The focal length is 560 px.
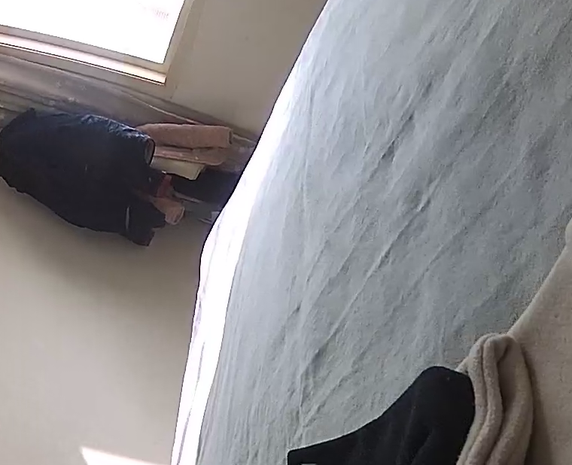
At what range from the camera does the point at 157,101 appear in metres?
2.751

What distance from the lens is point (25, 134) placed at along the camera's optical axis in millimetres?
2562

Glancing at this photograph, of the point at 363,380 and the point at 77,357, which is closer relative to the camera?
the point at 363,380

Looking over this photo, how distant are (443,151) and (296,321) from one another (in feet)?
1.077

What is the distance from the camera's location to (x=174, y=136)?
106.01 inches

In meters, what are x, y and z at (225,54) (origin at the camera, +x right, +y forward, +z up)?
(-0.317, 2.611, 0.859)

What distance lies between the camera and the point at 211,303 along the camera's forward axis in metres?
1.579

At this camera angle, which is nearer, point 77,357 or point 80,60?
point 77,357

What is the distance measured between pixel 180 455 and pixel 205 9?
196.6cm

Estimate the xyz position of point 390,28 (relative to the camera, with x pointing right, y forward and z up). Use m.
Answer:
(0.128, 0.721, 0.281)

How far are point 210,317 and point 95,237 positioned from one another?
145.5cm

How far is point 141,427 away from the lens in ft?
6.885

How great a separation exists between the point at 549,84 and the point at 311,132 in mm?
684

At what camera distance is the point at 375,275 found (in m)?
0.478

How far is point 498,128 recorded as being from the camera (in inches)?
13.84

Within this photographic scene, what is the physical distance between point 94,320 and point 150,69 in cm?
126.9

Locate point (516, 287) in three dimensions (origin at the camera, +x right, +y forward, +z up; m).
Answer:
(0.121, 0.276, -0.027)

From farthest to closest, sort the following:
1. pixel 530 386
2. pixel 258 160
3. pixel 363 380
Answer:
pixel 258 160
pixel 363 380
pixel 530 386

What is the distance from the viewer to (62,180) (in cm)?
256.3

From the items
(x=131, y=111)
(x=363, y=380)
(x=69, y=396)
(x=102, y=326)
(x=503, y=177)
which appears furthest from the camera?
(x=131, y=111)

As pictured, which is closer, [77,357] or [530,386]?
[530,386]

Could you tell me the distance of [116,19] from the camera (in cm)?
263.7

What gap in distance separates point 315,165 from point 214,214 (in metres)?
2.083
